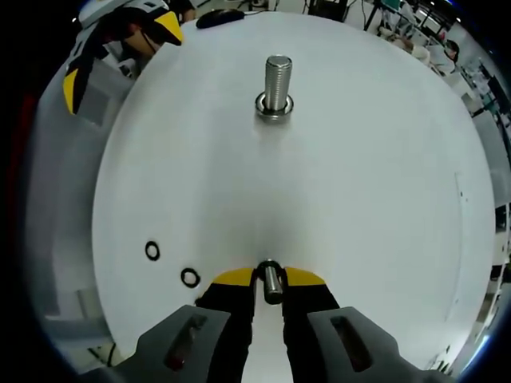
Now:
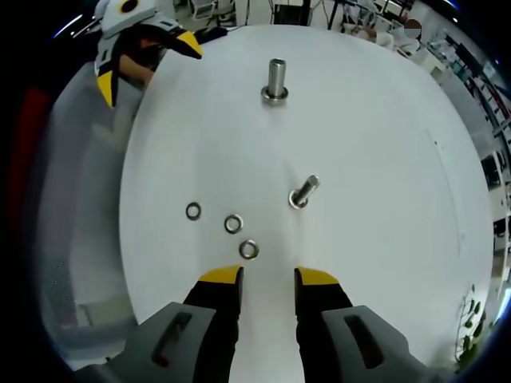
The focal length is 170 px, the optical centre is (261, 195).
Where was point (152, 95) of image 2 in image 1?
[139, 89]
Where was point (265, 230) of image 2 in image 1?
hidden
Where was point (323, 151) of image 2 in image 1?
[326, 203]
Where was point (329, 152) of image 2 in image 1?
[334, 205]
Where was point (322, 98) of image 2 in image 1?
[342, 118]
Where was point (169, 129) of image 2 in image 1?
[143, 140]
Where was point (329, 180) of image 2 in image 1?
[322, 248]
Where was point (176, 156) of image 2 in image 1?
[143, 180]
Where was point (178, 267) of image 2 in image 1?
[142, 301]
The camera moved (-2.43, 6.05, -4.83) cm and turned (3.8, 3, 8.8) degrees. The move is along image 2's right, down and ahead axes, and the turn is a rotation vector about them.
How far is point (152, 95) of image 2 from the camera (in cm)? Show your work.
Match in image 1: (139, 89)
Lens distortion: too large to triangulate
Estimated depth ~ 22.7 cm
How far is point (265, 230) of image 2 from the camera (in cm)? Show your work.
Match in image 1: hidden, so can't triangulate
Estimated depth ~ 16.3 cm
